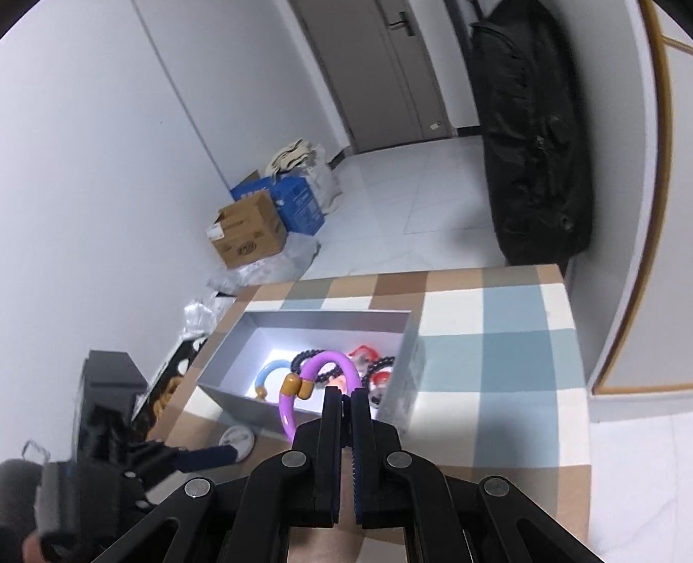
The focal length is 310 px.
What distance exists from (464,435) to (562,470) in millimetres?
81

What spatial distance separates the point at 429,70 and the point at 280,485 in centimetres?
253.0

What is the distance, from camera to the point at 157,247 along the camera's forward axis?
1035 millimetres

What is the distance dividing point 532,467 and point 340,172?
232.1cm

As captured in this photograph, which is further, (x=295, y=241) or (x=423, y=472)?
(x=295, y=241)

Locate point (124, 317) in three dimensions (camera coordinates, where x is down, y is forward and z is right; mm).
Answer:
(104, 888, -778)

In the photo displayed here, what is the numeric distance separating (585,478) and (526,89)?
40.4 cm

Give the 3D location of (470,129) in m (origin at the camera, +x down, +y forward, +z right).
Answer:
(-1.206, 2.100, 0.951)

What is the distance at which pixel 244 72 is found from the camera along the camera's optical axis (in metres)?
1.462

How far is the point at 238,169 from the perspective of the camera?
1.450 m

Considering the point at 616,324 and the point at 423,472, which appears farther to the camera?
the point at 616,324

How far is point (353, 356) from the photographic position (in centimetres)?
27.1

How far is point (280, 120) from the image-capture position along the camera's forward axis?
1.785 meters

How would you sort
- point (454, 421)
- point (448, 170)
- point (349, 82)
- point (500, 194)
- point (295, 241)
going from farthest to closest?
point (349, 82)
point (448, 170)
point (295, 241)
point (500, 194)
point (454, 421)

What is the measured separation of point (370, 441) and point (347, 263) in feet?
3.852

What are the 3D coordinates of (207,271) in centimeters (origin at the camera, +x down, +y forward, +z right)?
(-5.5, 125.7, -59.6)

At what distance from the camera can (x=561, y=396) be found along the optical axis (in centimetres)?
18.5

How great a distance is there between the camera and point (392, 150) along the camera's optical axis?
2.313 m

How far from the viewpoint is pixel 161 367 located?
3.291 ft

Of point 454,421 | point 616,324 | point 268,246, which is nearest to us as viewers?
point 454,421

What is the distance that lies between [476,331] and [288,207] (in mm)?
1218

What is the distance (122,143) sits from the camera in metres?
0.869

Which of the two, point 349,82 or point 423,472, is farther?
point 349,82
